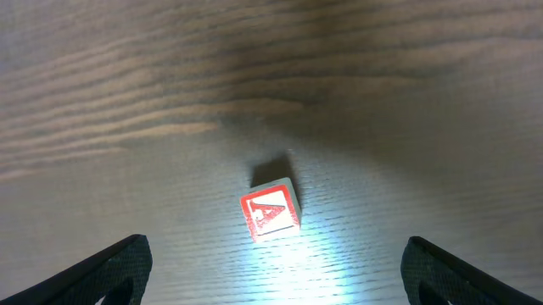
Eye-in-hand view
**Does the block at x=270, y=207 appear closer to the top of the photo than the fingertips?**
Yes.

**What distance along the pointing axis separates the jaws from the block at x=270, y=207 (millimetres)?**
62 millimetres.

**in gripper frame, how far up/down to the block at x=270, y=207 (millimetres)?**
28 millimetres down.

